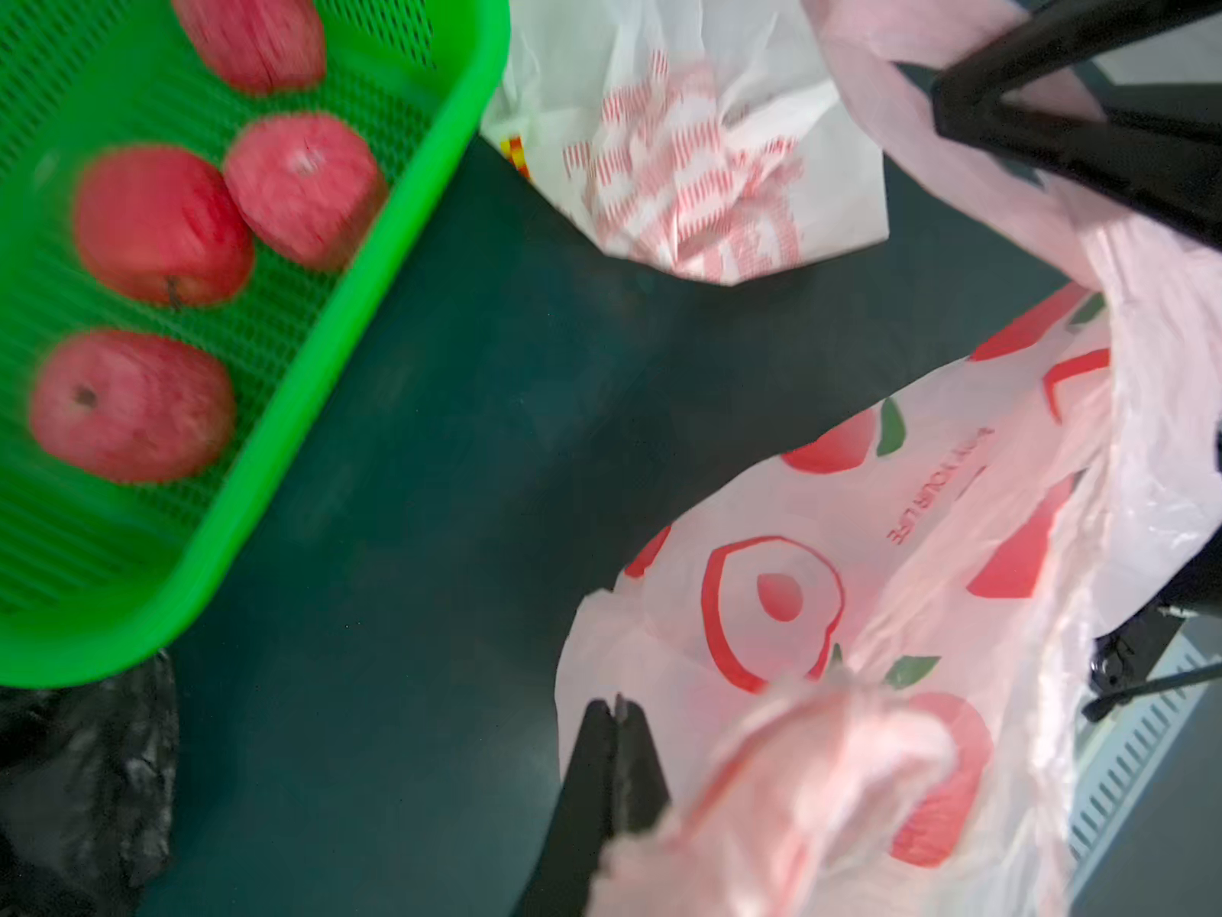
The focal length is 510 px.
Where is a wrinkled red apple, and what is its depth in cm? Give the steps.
Location: (135, 396)
Opposite edges: (124, 482), (142, 334)
Size in the image = √((142 − 124)² + (482 − 334)²) = 149 px
Actual size ≈ 6.8 cm
Distance = focal length × actual size / size in the image = 510 × 6.8 / 149 = 23.3 cm
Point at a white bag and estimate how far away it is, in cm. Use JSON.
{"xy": [664, 112], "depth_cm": 26.8}
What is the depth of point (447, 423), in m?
0.317
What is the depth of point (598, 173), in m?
0.281
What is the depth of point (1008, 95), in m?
0.116
